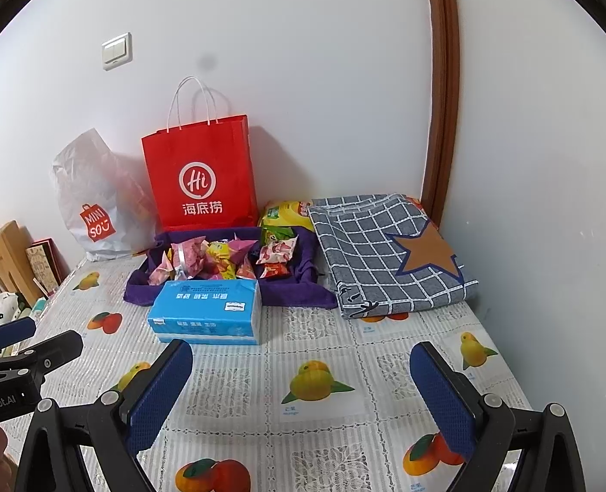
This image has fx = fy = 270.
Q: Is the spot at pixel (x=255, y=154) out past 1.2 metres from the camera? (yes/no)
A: No
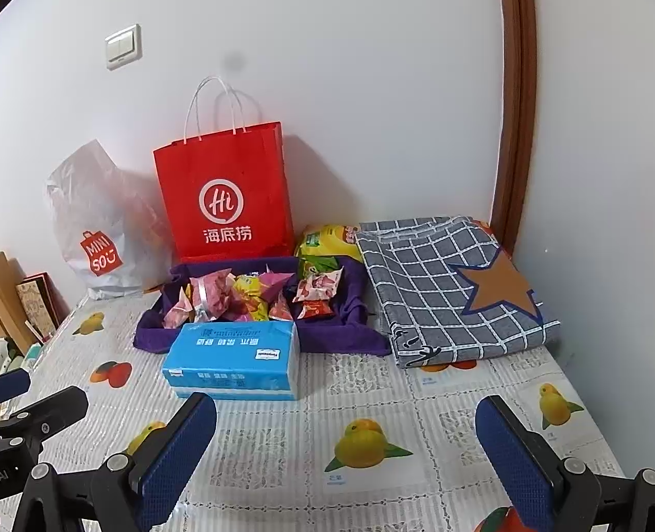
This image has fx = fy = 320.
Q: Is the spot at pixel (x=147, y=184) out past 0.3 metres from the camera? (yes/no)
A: Yes
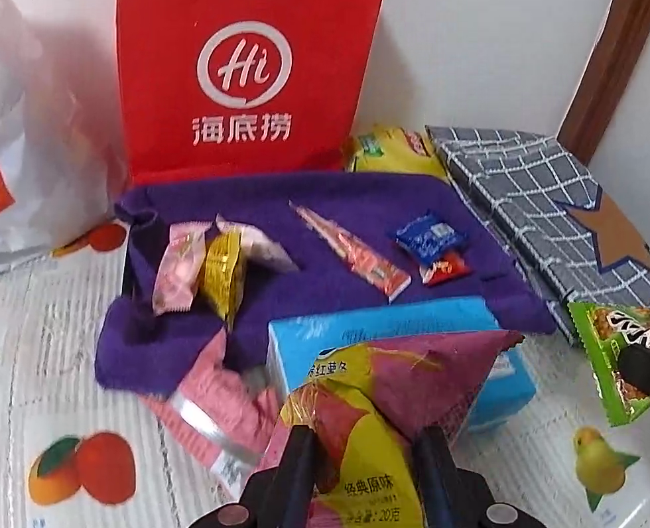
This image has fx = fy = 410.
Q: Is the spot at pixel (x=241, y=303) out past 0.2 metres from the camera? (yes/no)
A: Yes
